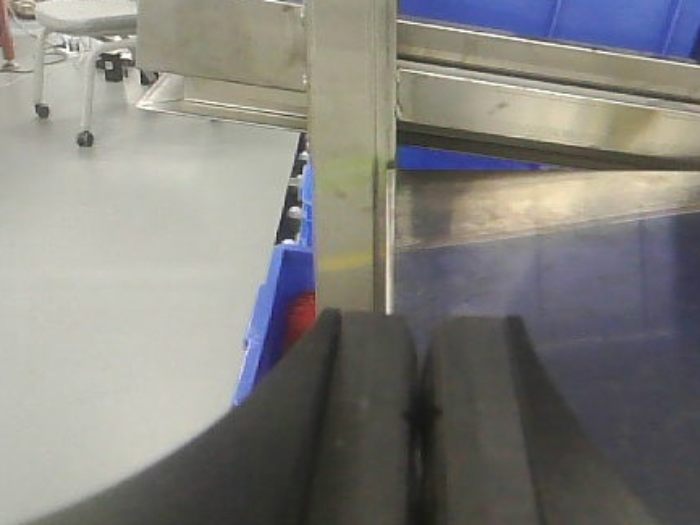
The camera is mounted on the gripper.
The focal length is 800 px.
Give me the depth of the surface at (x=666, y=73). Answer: ~60.0 centimetres
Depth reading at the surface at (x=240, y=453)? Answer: ~8.3 centimetres
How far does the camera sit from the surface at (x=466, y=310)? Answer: ~40.0 centimetres
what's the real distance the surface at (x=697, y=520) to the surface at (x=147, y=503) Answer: ~27.7 centimetres
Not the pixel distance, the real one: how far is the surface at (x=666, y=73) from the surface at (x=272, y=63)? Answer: ~30.5 centimetres
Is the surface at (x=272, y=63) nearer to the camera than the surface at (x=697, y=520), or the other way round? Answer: the surface at (x=697, y=520)
